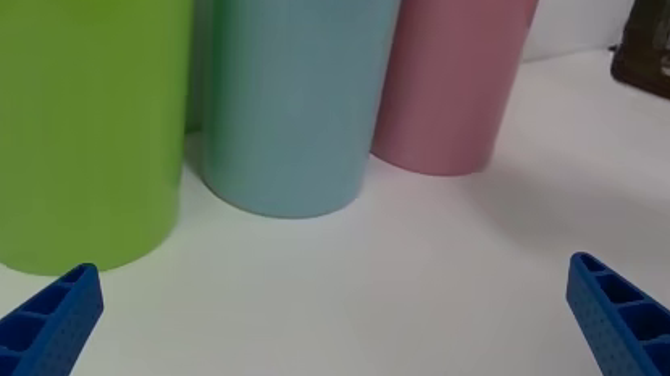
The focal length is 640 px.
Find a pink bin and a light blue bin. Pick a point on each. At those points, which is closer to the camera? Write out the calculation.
Pink bin: at (460, 44), depth ≈ 56.3 cm
Light blue bin: at (296, 60), depth ≈ 45.3 cm
Comparison: 45.3 < 56.3
Closer: light blue bin
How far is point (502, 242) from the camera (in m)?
0.53
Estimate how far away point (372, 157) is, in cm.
63.1
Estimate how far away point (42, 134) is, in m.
0.37
